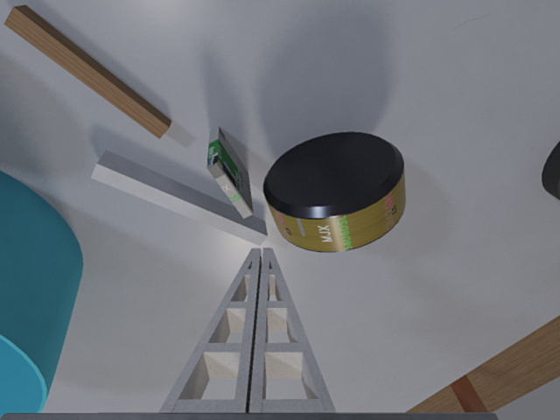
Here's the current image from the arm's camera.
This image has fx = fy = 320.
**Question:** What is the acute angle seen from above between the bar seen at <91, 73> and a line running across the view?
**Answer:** 47°

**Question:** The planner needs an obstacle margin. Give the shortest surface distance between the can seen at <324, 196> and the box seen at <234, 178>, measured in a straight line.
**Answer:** 0.9cm

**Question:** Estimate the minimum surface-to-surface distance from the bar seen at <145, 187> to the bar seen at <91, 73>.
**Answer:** 3.0cm

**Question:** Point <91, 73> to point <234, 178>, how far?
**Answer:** 9.4cm

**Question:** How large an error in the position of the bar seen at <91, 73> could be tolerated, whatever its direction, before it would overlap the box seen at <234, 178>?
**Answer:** 2.4cm

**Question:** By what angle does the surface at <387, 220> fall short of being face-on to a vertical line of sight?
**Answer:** 26°

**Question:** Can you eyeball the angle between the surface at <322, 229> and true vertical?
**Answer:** 66°

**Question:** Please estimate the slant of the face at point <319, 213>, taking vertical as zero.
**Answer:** 41°

